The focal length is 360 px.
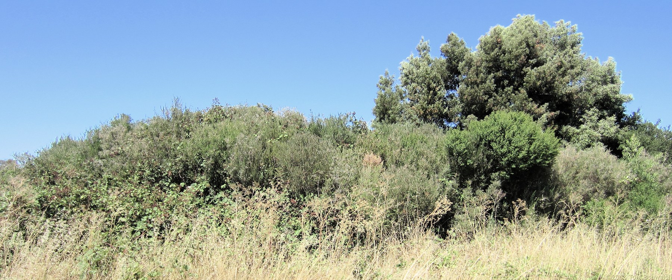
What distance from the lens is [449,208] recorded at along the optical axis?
7.17 metres

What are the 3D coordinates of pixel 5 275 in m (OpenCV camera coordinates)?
(-3.37, 1.38, 3.62)

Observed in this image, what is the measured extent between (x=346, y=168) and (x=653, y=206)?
7990 millimetres

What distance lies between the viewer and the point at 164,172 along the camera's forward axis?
745 centimetres

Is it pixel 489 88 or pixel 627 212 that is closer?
pixel 627 212

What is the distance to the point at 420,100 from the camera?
1769 cm

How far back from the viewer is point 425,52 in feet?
65.8

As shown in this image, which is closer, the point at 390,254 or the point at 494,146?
the point at 390,254

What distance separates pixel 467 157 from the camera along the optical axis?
839 cm

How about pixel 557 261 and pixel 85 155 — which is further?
pixel 85 155

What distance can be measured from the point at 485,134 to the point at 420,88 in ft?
32.5

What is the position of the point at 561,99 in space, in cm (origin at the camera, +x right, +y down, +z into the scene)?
(1050, -189, 1656)

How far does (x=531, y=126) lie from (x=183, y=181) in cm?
805

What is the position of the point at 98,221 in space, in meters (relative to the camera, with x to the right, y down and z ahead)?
(-2.94, 1.00, 4.38)

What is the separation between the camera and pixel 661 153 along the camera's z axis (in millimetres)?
14383

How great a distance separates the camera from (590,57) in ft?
65.6

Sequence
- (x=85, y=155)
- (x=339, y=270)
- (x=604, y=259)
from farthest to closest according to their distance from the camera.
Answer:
(x=85, y=155), (x=604, y=259), (x=339, y=270)

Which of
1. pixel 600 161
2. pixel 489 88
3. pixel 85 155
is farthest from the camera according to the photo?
pixel 489 88

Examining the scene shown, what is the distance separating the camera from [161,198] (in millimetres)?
6117

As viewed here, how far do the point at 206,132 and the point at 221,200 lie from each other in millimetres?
2738

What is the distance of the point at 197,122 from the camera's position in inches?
402

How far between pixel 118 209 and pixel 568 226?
25.1ft

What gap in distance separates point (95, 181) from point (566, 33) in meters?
23.4
